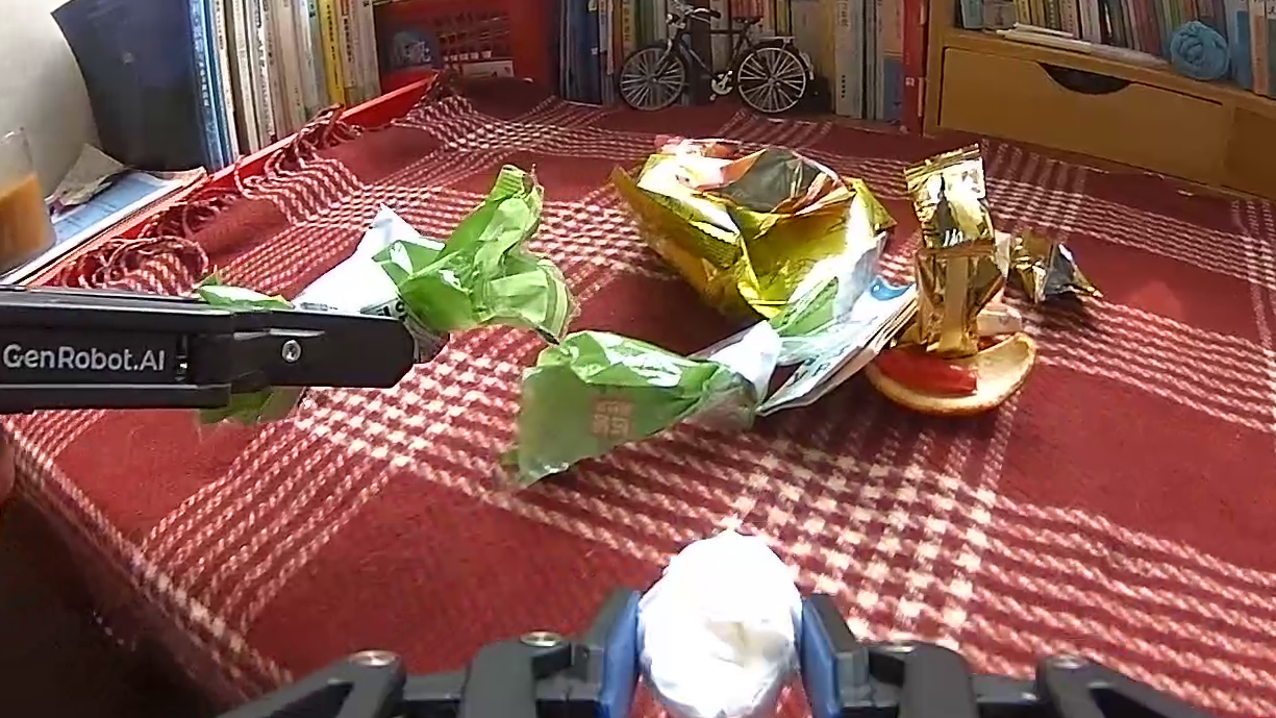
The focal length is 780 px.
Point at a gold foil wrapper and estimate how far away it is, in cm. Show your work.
Position in the image: (753, 224)
Edge pixels: (666, 259), (826, 168)
Size in the image = sqrt((826 - 666)**2 + (259 - 168)**2) = 184 px
Real size ~ 8.6 cm
Distance from the camera = focal length * real size / size in the image = 780 * 8.6 / 184 = 36.5 cm
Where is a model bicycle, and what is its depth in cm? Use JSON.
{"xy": [770, 73], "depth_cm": 66.7}
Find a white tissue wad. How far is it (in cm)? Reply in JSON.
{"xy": [724, 610], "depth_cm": 12.0}
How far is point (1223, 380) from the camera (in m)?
0.307
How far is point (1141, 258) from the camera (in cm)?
40.3
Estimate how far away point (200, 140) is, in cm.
53.9
